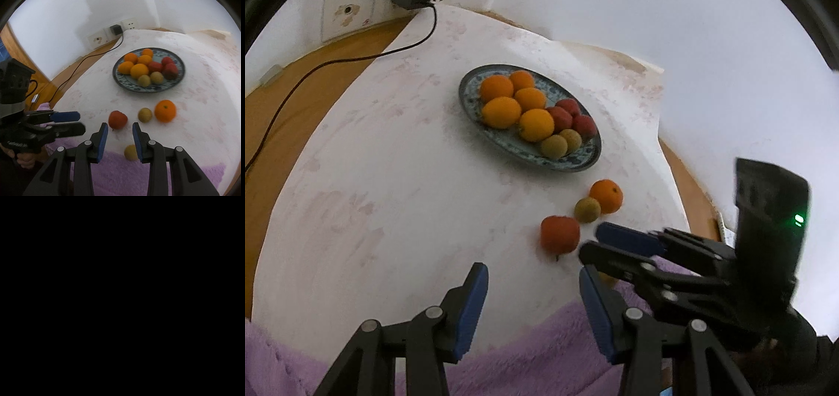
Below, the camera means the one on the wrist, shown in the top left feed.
The blue patterned plate located at (125, 80) has a depth from the camera of 208 mm.
A gripper closing on the red fruit located at (118, 119) needs an opening of about 31 mm.
From the red fruit located at (118, 119) to the purple blanket located at (120, 173) it is 85 mm.
In this image, the depth of the purple blanket located at (120, 173) is roughly 107 mm.
